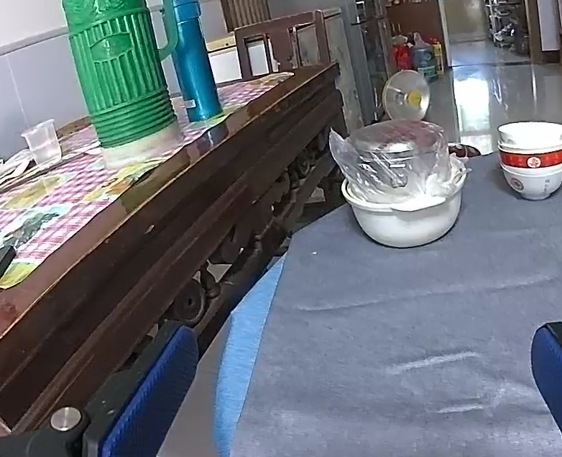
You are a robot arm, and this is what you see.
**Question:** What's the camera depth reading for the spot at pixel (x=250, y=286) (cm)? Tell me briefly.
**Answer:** From the viewpoint of this photo, the spot at pixel (x=250, y=286) is 65.4 cm away.

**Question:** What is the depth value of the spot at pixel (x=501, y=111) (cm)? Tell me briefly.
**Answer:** The spot at pixel (x=501, y=111) has a depth from the camera of 279.5 cm.

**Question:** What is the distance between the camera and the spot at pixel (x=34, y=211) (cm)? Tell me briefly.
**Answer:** Along the camera's viewing axis, the spot at pixel (x=34, y=211) is 54.2 cm out.

